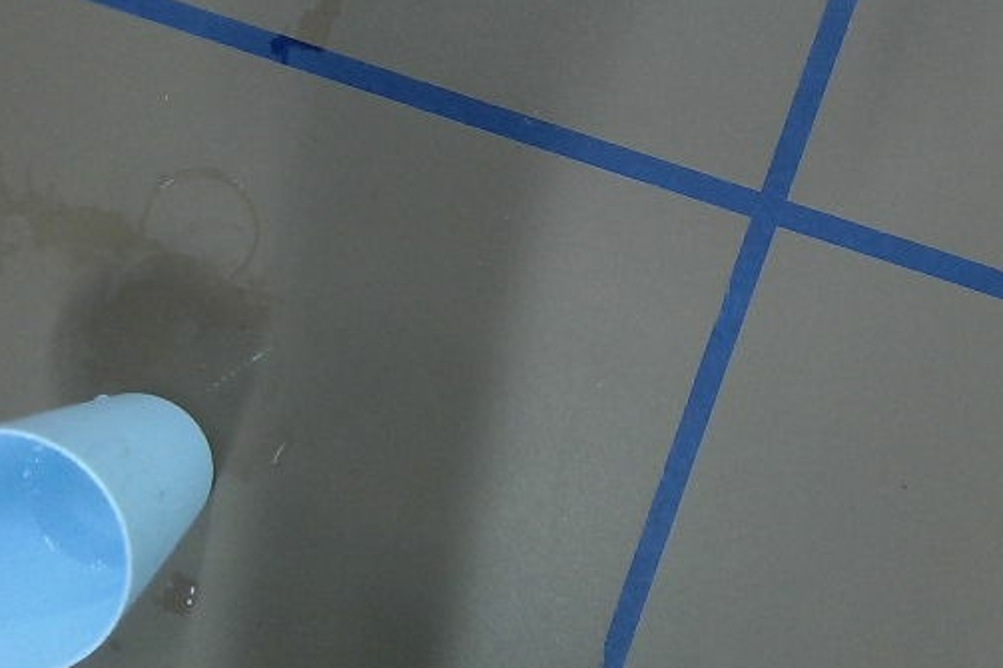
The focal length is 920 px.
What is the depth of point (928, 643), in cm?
35.4
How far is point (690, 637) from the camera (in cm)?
35.5
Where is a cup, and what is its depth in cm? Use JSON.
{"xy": [60, 547], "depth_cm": 33.2}
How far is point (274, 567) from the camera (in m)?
0.36
